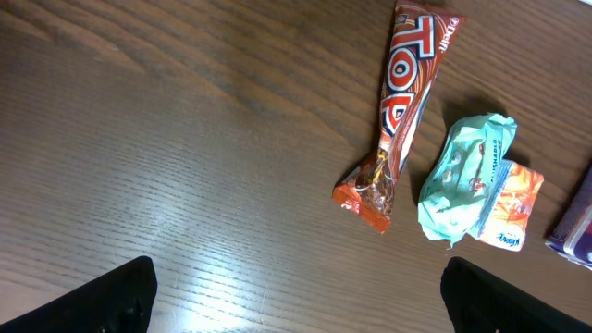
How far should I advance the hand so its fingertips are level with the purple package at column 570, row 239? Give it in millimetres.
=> 165 millimetres
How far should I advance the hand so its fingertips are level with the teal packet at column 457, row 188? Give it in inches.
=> 5.6 inches
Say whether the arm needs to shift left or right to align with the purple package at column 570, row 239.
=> right
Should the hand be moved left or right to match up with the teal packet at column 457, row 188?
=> right
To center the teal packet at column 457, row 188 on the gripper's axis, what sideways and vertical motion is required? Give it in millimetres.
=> right by 131 millimetres and down by 51 millimetres
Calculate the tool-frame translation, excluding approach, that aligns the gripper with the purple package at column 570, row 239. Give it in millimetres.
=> right by 271 millimetres and down by 122 millimetres
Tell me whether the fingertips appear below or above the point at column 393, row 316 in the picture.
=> above
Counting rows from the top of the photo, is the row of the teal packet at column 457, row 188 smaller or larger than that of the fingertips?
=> smaller
